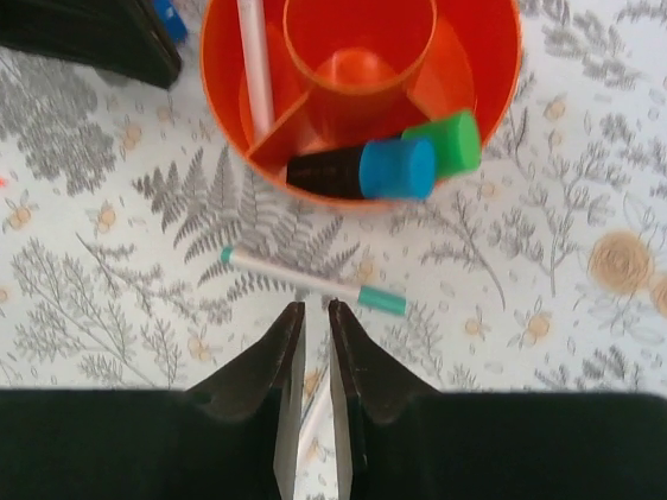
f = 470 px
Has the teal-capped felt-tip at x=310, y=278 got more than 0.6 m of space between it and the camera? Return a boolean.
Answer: false
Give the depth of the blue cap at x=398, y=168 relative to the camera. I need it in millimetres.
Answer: 194 mm
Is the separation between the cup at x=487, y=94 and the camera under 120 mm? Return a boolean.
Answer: false
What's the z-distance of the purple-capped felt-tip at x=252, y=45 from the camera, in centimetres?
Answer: 22.8 cm
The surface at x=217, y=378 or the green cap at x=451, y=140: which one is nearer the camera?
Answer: the surface at x=217, y=378
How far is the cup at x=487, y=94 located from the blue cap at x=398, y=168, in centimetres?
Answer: 8.1 cm
